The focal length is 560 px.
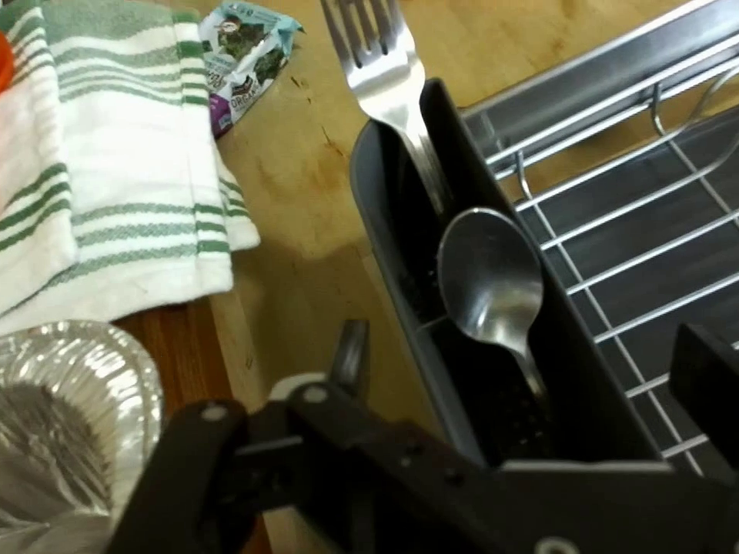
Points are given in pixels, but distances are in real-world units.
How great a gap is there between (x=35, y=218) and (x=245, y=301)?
182 mm

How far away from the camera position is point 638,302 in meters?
0.285

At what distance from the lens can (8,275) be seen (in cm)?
24.9

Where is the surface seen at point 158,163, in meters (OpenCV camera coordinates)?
(-0.102, -0.056, 0.285)

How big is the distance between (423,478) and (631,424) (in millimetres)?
105

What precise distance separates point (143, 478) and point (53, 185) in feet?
0.688

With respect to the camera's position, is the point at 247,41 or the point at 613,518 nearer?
the point at 613,518

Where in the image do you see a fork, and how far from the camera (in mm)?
(392, 85), 233 mm

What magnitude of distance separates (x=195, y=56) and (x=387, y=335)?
0.677ft

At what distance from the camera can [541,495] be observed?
8.3 cm

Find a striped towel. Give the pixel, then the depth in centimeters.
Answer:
(129, 154), 28.3 centimeters

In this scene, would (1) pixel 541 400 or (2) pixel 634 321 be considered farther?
(2) pixel 634 321

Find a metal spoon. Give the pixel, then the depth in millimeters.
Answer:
(490,269), 191 millimeters

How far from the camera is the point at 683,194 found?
0.301 metres

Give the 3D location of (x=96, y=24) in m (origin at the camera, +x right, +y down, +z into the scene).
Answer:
(-0.160, -0.149, 0.346)

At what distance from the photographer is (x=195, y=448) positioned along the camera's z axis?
100mm

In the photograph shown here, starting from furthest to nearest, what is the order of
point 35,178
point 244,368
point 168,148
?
point 244,368
point 168,148
point 35,178

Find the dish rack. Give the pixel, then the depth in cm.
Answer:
[692,308], 27.5 cm

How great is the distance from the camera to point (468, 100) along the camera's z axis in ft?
1.458

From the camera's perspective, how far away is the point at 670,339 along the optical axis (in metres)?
0.272

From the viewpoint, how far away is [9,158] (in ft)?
0.940
